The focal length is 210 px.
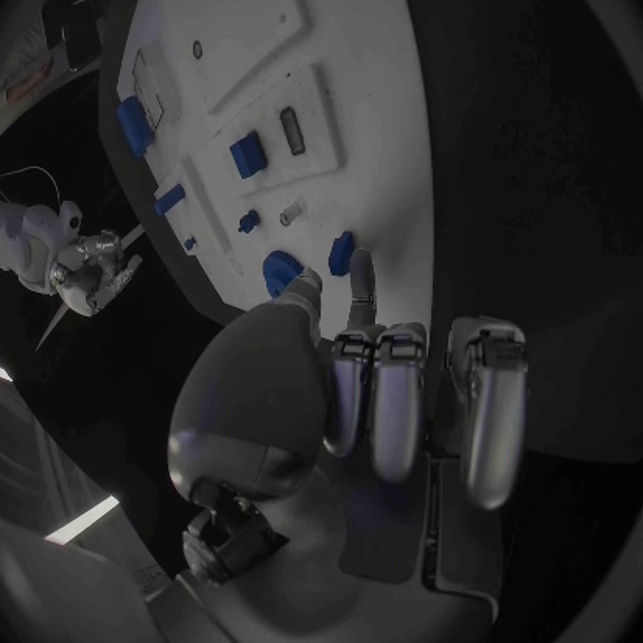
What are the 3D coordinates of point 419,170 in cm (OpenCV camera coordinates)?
(5.3, -6.4, 9.4)

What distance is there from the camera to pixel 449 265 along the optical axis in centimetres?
12.5

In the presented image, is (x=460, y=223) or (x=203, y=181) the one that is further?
(x=203, y=181)

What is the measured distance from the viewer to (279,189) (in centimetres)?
15.5

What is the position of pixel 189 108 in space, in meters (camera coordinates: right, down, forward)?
(-0.129, -0.162, 0.136)

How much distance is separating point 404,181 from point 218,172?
0.18 metres

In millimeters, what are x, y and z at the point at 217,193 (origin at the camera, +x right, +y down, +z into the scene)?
(-117, -112, 200)

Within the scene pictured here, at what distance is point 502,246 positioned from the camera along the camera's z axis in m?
0.10

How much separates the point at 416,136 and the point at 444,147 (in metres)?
0.02

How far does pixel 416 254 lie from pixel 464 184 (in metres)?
0.05

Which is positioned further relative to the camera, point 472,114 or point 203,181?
point 203,181

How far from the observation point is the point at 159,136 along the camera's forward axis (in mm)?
182

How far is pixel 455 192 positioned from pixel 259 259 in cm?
20.8

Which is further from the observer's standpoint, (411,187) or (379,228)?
(379,228)

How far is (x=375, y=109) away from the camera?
0.09 meters

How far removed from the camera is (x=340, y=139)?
0.10 m

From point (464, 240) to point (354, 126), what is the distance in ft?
0.28

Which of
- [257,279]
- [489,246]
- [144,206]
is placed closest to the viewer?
[489,246]

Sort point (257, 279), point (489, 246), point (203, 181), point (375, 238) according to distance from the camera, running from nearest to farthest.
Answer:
point (489, 246)
point (375, 238)
point (203, 181)
point (257, 279)

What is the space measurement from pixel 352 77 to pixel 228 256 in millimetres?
251

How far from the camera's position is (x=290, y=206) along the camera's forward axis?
0.503 ft

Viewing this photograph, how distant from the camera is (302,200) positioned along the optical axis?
0.15 metres

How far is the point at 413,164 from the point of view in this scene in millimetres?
94
